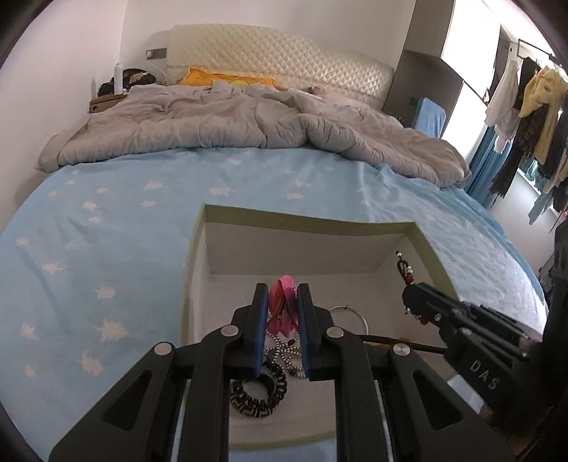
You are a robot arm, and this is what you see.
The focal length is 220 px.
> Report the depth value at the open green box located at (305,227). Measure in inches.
7.9 inches.
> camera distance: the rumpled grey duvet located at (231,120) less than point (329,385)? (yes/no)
No.
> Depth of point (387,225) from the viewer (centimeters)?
21.5 centimeters.
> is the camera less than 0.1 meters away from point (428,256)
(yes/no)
No.
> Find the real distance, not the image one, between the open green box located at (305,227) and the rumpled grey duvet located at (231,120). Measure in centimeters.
43.3 centimeters.
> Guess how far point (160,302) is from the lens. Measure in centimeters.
20.8 centimeters.
